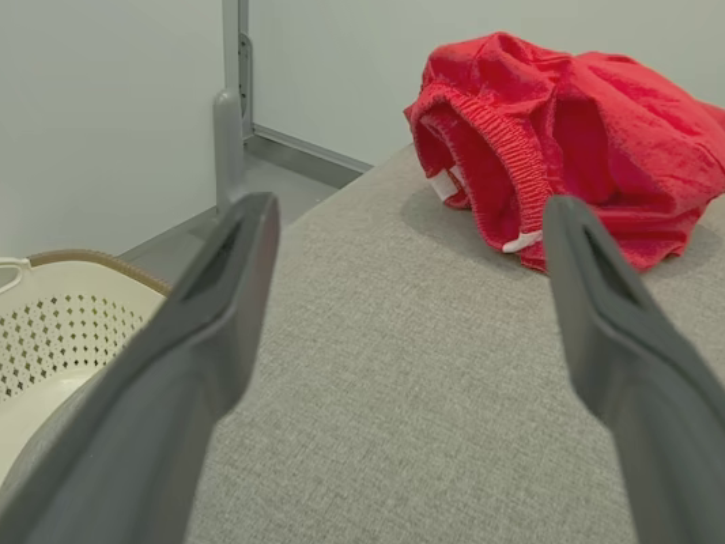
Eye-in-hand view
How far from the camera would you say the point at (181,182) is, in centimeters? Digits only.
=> 87.2
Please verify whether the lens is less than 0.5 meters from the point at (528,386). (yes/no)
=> yes
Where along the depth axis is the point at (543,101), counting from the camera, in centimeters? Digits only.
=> 34.5
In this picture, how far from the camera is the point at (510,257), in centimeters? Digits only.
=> 38.1
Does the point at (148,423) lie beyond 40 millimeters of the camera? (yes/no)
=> yes
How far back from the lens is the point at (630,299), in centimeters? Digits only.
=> 8.4
